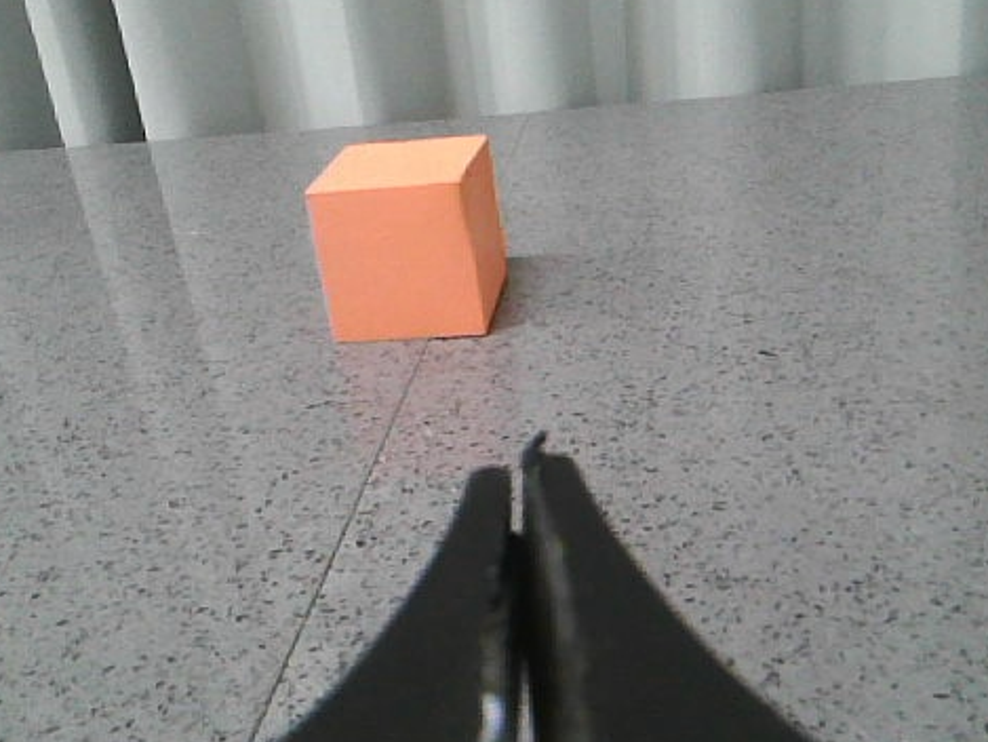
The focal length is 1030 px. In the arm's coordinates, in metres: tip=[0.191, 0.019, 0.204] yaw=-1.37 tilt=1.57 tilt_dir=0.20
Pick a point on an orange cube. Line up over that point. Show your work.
Orange cube: at (403, 239)
Spot straight below the gripper: below the image
Gap right in the image ≈ -0.050 m
Gap up in the image ≈ 0.263 m
Image right, in the arm's axes = (cos(yaw), sin(yaw)) = (cos(-1.37), sin(-1.37)) = (0.199, -0.980)
Image up, in the arm's axes = (-sin(yaw), cos(yaw)) = (0.980, 0.199)
Move = gap right × image right + gap up × image up = -0.050 × (0.199, -0.980) + 0.263 × (0.980, 0.199) = (0.248, 0.101) m
Goal = tip + move = (0.191, 0.019) + (0.248, 0.101) = (0.439, 0.120) m
Length of the move = √(0.248² + 0.101²) = 0.268 m
Lined up already (within 0.02 m)? 0.268 ≥ 0.02, so no
